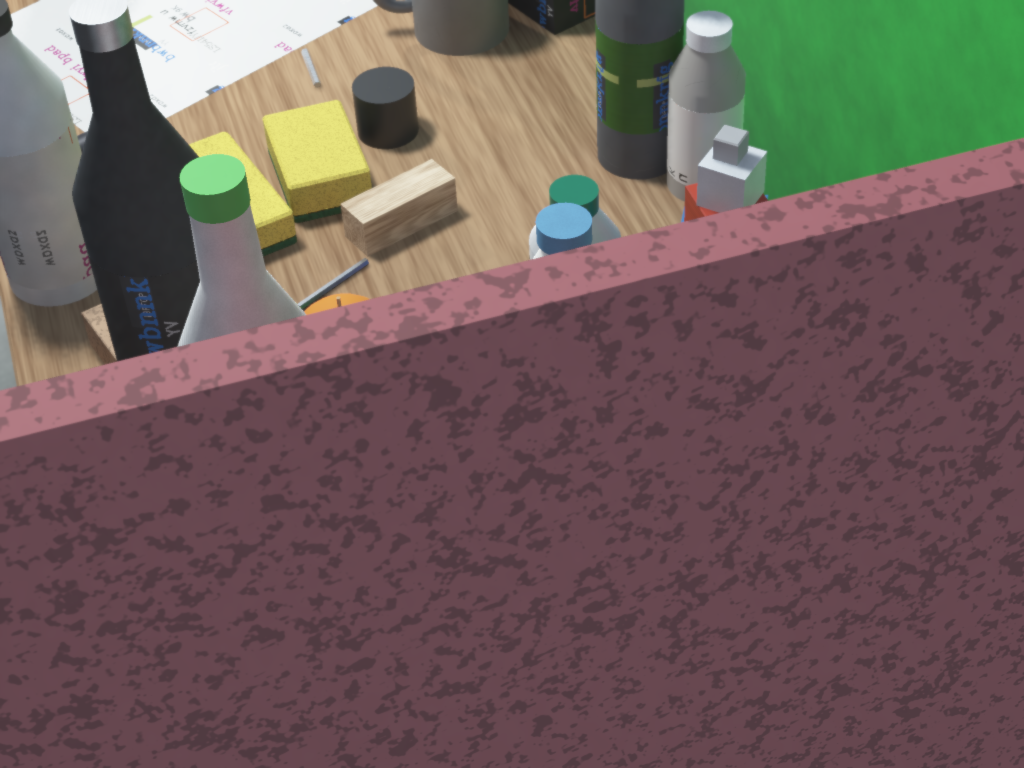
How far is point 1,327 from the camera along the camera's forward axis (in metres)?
2.413

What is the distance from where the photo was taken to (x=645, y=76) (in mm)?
1224

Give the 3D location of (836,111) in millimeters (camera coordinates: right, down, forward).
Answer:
(292, -245, 1620)

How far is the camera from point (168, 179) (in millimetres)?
979

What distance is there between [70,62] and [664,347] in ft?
3.244

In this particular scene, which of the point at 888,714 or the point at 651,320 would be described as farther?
the point at 888,714

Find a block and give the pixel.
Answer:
(399, 207)

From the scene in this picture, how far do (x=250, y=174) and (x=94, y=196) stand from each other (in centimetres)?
29.1

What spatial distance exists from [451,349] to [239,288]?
1.160 ft

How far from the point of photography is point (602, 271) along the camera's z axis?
1.733 feet

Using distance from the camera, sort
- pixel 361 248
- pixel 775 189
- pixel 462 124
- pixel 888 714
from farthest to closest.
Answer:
pixel 775 189 > pixel 462 124 > pixel 361 248 > pixel 888 714

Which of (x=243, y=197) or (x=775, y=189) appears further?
(x=775, y=189)

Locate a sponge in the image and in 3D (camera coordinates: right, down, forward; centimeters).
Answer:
(316, 159), at (-13.7, -15.8, 126.5)

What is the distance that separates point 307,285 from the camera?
4.007 ft

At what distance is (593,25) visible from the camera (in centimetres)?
142.7

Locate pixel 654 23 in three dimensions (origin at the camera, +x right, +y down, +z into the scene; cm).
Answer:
(9.4, -23.9, 119.5)

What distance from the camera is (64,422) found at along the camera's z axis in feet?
1.620

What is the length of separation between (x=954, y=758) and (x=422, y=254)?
0.581 m

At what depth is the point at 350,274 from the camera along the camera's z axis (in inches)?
48.14
